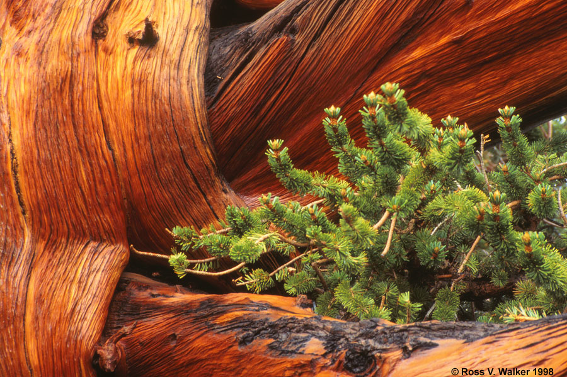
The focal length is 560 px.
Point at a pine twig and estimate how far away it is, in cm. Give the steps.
Position in the image: (167, 257)
Edge pixels: (130, 249), (220, 258)
Size in pixels = sqrt((220 - 130)^2 + (258 - 249)^2) = 90 px
True size ≈ 14.5 cm
Depth = focal length * true size / size in pixels = 560 * 14.5 / 90 = 90.2 cm
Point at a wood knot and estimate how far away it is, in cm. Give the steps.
Position in the image: (113, 350)
Edge pixels: (101, 369), (135, 321)
Size in pixels = sqrt((135 - 101)^2 + (369 - 321)^2) = 59 px
True size ≈ 8.7 cm
Depth = focal length * true size / size in pixels = 560 * 8.7 / 59 = 82.6 cm
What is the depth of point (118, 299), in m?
0.90
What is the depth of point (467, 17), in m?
0.99
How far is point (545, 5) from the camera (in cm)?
93.4
